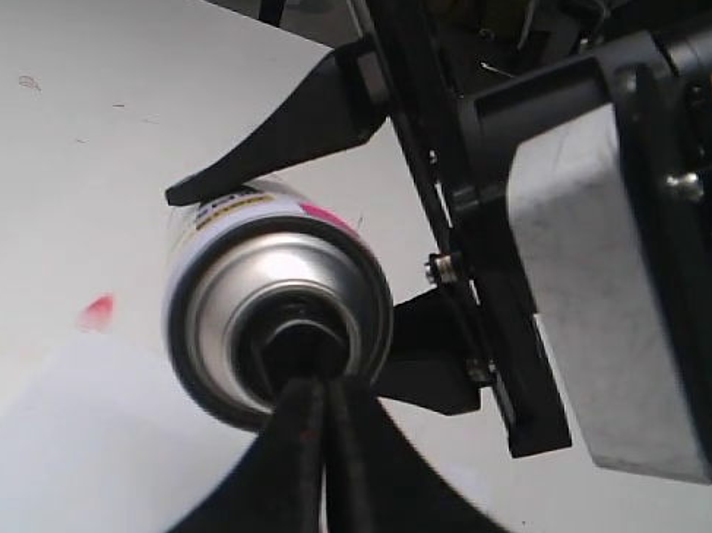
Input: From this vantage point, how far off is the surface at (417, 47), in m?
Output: 0.19
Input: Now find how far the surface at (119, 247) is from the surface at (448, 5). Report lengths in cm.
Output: 314
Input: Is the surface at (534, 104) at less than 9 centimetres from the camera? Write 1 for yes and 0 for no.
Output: 0
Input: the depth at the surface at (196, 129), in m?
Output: 0.56
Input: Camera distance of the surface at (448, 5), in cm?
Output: 330
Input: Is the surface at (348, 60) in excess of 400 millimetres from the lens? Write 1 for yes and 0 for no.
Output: 0
